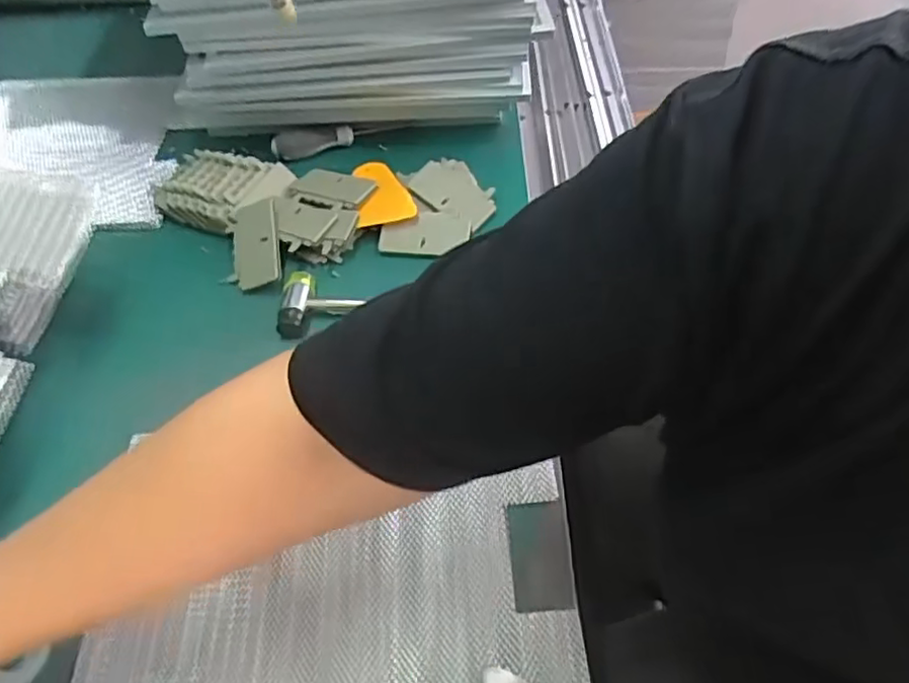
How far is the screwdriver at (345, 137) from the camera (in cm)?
72.3
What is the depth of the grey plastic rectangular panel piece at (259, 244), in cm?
62.8
